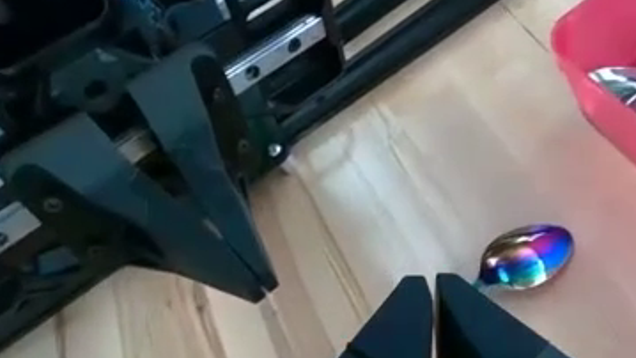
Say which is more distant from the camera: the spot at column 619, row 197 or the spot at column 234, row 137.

The spot at column 619, row 197.

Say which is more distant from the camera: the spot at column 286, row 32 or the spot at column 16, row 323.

The spot at column 16, row 323.

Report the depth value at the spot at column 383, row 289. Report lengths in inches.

About 14 inches.

